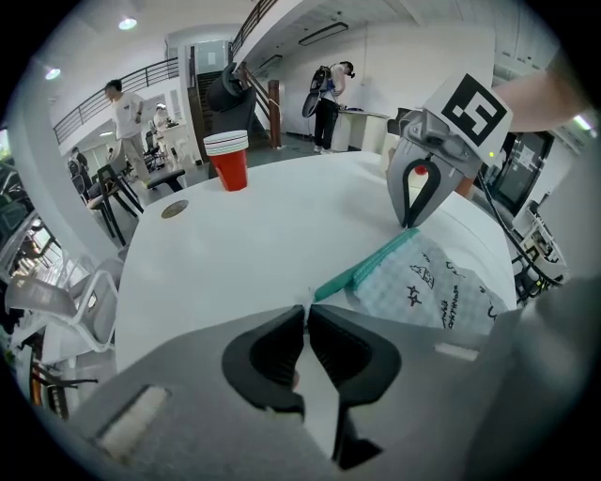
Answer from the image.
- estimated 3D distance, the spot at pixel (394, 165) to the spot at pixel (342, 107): 298.5 centimeters
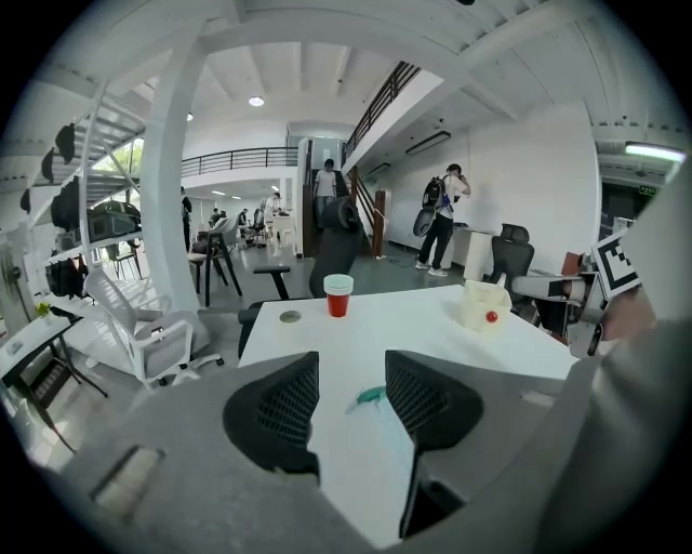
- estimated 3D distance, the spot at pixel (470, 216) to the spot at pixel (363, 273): 198.1 centimeters
